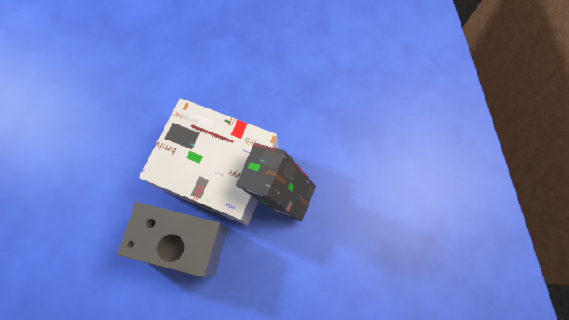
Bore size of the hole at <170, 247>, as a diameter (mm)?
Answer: 25 millimeters
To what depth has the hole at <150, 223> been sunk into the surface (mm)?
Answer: 13 millimeters
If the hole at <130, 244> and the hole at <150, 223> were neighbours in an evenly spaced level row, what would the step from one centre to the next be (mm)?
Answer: 25 millimeters
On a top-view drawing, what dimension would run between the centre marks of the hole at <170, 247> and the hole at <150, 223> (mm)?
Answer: 31 millimeters
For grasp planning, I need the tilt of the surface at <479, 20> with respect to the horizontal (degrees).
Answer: 90 deg
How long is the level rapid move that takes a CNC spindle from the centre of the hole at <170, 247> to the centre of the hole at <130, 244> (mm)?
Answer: 37 millimeters
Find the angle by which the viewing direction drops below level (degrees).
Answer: 74 deg
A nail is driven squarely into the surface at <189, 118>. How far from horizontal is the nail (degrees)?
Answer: 90 deg
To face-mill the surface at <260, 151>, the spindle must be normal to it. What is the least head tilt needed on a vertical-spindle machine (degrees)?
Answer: 21 deg
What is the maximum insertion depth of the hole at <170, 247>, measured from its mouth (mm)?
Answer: 26 millimeters
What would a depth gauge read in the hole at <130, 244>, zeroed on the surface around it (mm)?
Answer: 6 millimeters
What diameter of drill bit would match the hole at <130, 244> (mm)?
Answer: 7 millimeters
